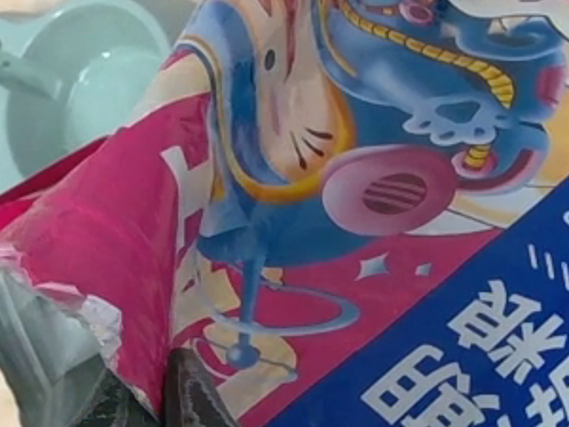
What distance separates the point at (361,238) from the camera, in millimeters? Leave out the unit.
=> 190
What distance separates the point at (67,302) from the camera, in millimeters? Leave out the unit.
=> 121
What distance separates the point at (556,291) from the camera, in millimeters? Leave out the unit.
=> 191
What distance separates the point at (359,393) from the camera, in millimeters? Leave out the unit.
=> 168
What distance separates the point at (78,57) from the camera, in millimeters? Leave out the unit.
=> 526
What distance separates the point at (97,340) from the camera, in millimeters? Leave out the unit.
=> 123
